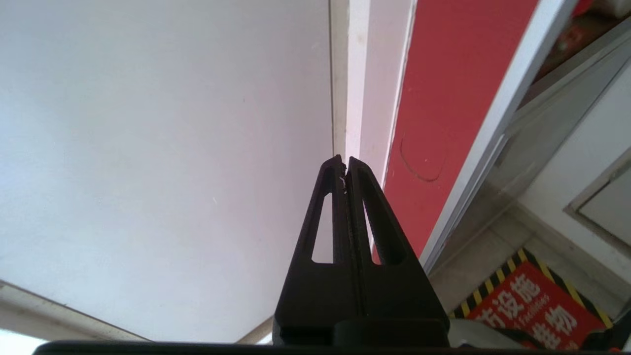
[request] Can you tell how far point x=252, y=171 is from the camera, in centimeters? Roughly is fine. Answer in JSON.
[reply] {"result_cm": 52}
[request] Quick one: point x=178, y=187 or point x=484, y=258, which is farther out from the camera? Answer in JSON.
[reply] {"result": "point x=484, y=258"}
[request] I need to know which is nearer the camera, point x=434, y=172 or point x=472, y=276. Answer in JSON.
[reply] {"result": "point x=434, y=172"}
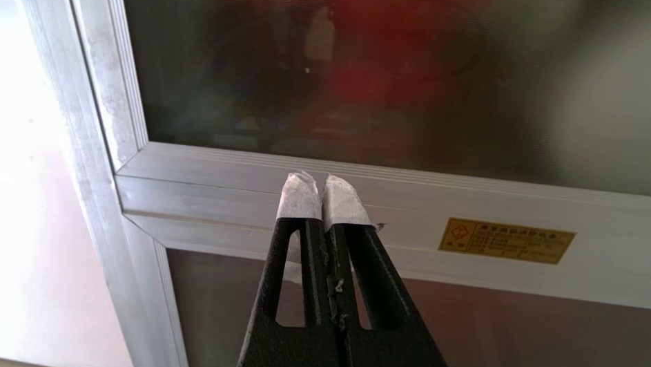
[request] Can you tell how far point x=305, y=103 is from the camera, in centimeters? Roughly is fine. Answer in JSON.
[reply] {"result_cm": 29}
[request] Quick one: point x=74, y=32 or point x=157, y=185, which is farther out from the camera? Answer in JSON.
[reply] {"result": "point x=157, y=185"}
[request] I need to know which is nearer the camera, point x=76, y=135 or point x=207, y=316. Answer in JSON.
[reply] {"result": "point x=76, y=135"}
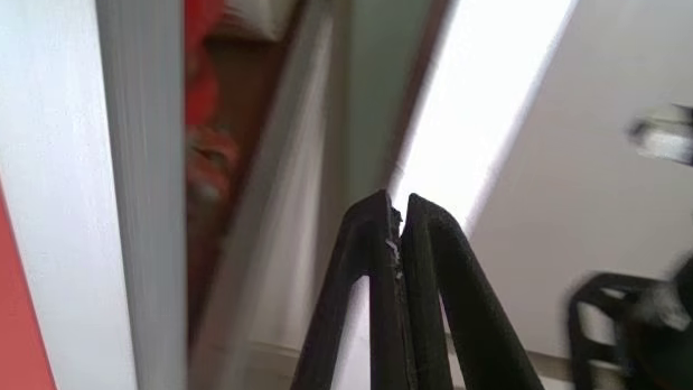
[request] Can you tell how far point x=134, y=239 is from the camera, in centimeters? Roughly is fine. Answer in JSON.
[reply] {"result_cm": 15}
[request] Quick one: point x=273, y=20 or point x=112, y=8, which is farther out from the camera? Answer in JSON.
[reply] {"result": "point x=273, y=20"}
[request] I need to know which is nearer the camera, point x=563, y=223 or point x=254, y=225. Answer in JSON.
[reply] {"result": "point x=254, y=225"}
